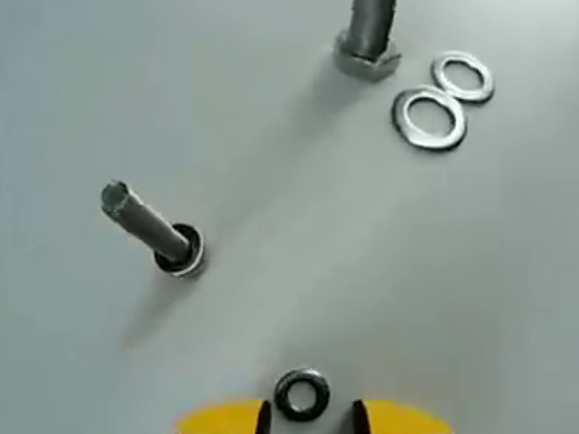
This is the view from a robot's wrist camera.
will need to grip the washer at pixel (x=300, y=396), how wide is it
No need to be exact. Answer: 2 centimetres
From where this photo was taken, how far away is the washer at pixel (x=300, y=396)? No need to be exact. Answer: 12 centimetres
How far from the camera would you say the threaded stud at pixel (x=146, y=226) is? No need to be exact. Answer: 10 centimetres
